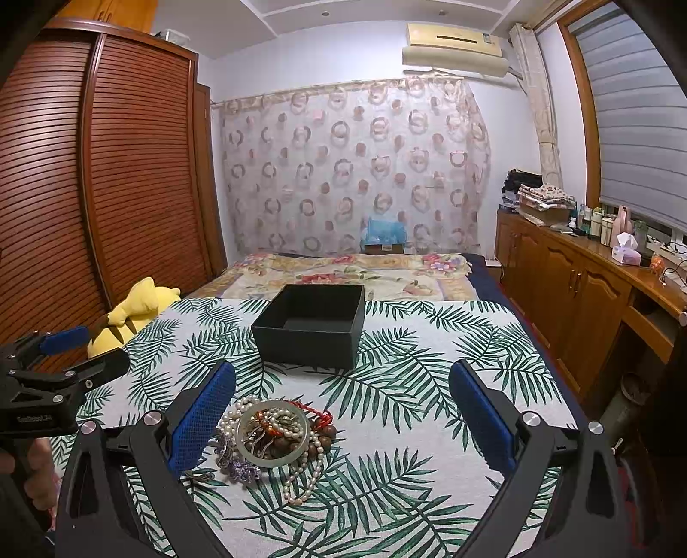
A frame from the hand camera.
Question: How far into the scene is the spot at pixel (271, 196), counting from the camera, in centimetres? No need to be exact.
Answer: 217

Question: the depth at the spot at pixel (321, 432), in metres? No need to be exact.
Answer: 0.22

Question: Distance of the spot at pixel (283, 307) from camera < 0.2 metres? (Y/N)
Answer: N

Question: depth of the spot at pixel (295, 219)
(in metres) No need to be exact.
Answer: 2.23

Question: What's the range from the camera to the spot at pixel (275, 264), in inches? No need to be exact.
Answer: 60

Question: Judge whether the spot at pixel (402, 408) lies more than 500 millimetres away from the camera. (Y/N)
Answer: N

